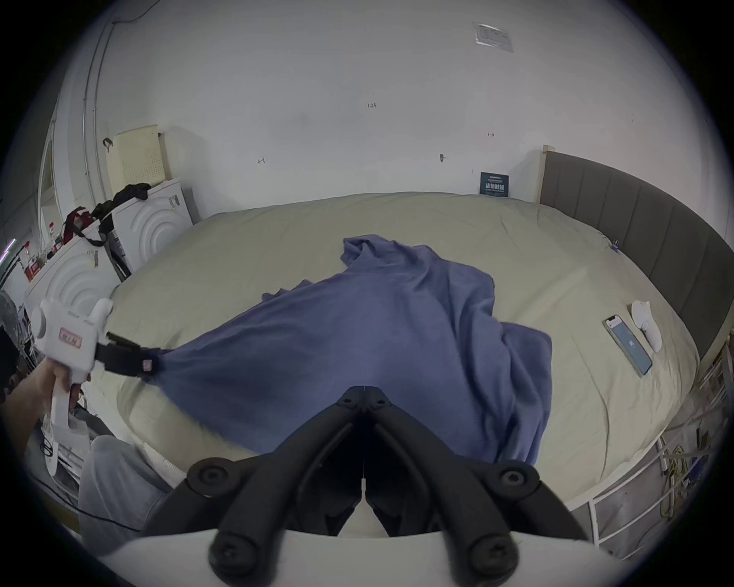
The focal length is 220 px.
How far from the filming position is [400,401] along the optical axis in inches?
8.05

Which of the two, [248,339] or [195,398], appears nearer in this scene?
[195,398]

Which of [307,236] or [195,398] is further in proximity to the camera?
[307,236]

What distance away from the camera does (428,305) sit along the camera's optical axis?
1.001ft

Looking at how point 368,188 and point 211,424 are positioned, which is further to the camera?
point 368,188

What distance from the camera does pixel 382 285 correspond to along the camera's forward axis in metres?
0.355

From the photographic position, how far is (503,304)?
1.028ft

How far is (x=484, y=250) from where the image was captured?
454mm

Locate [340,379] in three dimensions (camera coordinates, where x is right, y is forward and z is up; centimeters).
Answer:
(-3.0, 23.1, -9.6)

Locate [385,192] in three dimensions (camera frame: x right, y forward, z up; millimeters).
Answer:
(93, 1057, 534)

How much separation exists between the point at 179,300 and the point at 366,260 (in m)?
0.456

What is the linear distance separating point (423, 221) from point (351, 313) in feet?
1.403

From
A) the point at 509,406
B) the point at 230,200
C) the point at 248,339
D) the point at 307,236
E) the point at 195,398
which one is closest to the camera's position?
the point at 509,406

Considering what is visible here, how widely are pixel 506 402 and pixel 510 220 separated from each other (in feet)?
2.136

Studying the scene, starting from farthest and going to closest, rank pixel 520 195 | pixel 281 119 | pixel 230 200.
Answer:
pixel 230 200, pixel 520 195, pixel 281 119

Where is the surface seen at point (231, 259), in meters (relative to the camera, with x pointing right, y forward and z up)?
(-0.375, 0.521, 0.095)

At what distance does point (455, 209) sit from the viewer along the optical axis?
0.695 m

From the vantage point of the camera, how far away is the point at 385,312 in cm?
30.5

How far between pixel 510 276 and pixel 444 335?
0.231 m

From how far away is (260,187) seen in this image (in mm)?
1071

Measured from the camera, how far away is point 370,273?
384 mm

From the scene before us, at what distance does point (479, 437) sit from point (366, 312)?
21.5cm

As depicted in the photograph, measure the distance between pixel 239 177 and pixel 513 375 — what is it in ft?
4.841
